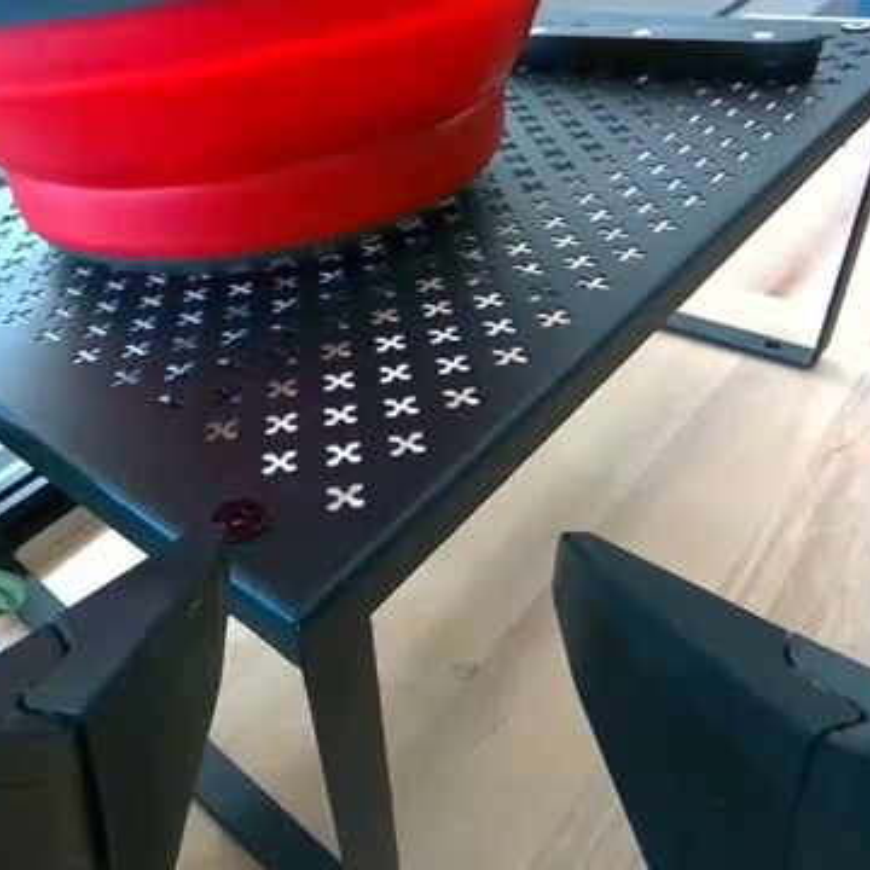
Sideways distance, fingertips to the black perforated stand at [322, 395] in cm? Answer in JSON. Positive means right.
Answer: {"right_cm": -1.1}
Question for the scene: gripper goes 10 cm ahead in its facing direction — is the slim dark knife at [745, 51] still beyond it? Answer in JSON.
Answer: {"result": true}
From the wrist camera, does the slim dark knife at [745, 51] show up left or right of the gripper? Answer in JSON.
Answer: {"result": "right"}
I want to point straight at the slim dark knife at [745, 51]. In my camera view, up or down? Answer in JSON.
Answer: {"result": "up"}
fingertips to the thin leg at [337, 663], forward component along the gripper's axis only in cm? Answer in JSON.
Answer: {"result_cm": 1.1}
